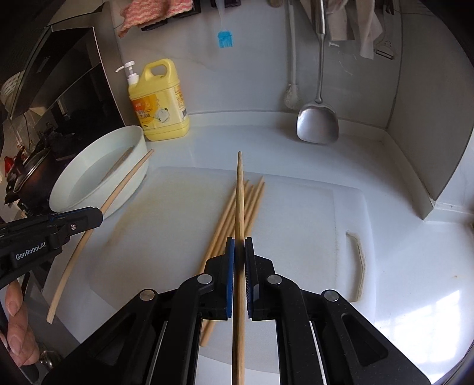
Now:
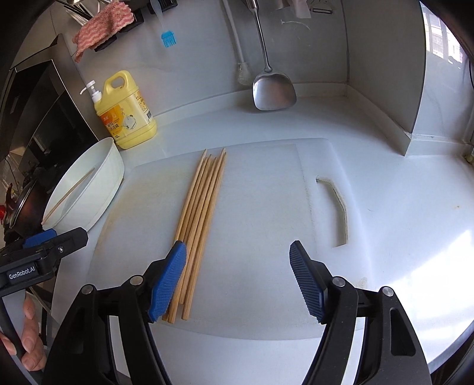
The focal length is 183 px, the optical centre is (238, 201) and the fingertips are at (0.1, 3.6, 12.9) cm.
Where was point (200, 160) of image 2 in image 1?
[236, 184]
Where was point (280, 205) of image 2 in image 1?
[310, 254]
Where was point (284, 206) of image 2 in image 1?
[314, 256]
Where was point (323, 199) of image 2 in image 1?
[348, 254]
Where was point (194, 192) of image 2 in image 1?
[228, 218]
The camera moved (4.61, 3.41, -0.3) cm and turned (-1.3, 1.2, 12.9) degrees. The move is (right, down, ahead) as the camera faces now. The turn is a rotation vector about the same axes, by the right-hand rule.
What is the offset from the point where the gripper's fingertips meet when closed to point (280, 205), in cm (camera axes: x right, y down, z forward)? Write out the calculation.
Match in image 1: (310, 254)
Lens distortion: too large to triangulate
Depth ≈ 20.8 cm
Right of the camera = (x - centre x) * depth / focal length = (280 - 238) * 20.8 / 183 = 4.8 cm
Down from the camera = (y - centre y) * depth / focal length = (205 - 201) * 20.8 / 183 = 0.5 cm
Offset = (right, down, depth) - fingertips = (4.8, 0.5, 20.8) - (0.1, 3.6, 12.9) = (4.7, -3.1, 7.9) cm
Between the fingers? no
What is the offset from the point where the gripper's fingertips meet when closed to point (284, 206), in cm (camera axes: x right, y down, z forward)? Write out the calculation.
Match in image 1: (314, 256)
Lens distortion: too large to triangulate
Depth ≈ 20.6 cm
Right of the camera ≈ 5.4 cm
Down from the camera ≈ 0.6 cm
Offset = (right, down, depth) - fingertips = (5.4, 0.6, 20.6) - (0.1, 3.6, 12.9) = (5.3, -3.0, 7.7) cm
Between the fingers? no
